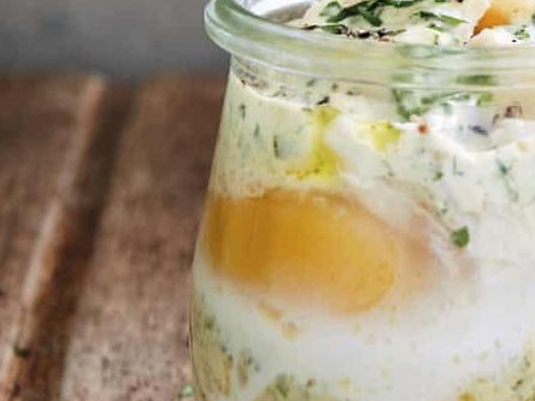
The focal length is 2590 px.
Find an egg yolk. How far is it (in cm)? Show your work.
Position in the image: (309, 247)
Edge pixels: (203, 228), (419, 269)
Size in pixels = sqrt((419 - 203)**2 + (269 - 228)**2) = 220 px
Real size ~ 3.2 cm
Depth = focal length * real size / size in pixels = 2590 * 3.2 / 220 = 37.7 cm
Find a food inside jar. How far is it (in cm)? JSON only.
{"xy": [433, 287], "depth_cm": 36.6}
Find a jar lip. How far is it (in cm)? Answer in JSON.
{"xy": [378, 59], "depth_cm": 36.3}
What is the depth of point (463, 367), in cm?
36.9
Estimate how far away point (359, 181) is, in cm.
36.5
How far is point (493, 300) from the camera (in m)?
0.367
